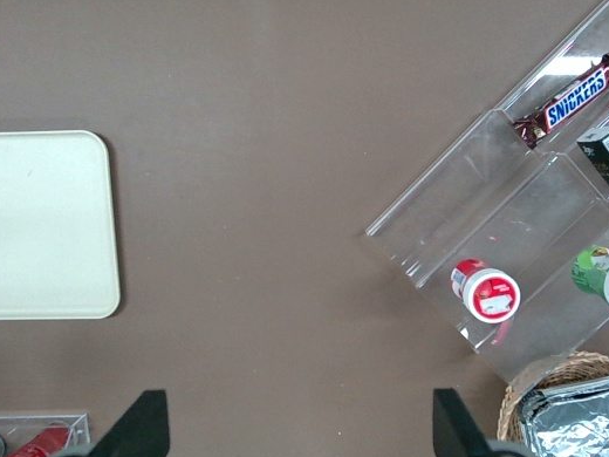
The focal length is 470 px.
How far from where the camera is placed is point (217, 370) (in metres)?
0.666

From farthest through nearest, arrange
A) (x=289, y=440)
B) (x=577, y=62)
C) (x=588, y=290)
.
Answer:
1. (x=289, y=440)
2. (x=577, y=62)
3. (x=588, y=290)

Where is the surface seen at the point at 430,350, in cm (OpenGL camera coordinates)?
(17.5, -17.0, -63.3)

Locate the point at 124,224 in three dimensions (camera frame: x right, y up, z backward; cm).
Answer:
(-24.3, 0.5, -64.8)

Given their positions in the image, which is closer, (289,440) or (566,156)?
(566,156)

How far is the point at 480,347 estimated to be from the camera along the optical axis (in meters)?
0.575

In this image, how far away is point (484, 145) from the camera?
58.5cm

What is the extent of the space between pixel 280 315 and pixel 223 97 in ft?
0.987

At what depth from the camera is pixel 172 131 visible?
2.052 ft

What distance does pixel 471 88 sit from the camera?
0.582m

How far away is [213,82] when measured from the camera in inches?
24.03

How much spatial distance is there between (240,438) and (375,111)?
496mm

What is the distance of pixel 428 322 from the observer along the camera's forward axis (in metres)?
0.628

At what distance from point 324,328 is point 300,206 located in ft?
0.564

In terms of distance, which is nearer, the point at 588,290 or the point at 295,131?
the point at 588,290

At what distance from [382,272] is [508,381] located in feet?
0.691

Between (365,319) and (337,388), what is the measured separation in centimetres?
10.9

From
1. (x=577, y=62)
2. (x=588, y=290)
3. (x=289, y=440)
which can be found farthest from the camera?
(x=289, y=440)

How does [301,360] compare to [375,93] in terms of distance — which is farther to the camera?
[301,360]

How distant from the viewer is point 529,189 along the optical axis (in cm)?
59.0

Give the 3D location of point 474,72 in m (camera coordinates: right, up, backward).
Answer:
(0.215, 0.198, -0.579)

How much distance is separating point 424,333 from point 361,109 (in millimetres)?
314

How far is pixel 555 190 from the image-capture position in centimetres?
59.0
